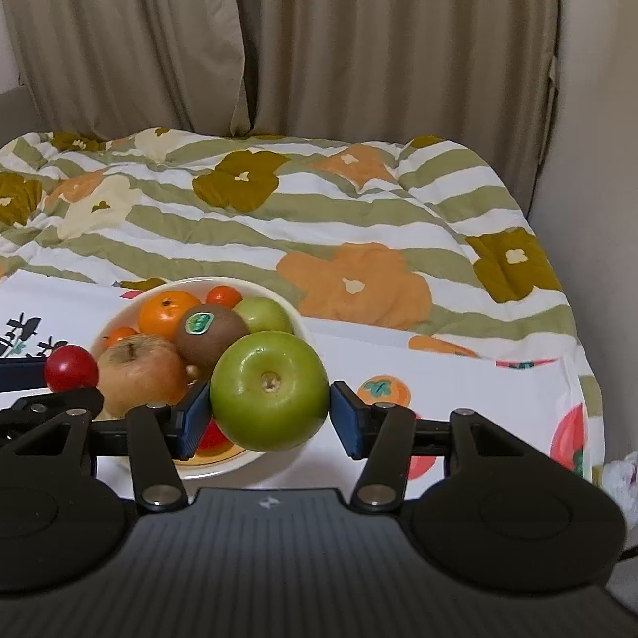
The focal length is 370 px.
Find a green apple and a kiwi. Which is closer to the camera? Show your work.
Green apple: at (268, 382), depth ≈ 13.0 cm
Kiwi: at (208, 329), depth ≈ 24.8 cm
Comparison: 13.0 < 24.8
Closer to the camera: green apple
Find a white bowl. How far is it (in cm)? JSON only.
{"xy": [236, 457], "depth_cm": 22.8}
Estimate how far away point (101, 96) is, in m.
1.280
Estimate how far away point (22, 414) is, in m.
0.117
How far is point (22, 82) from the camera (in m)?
1.214
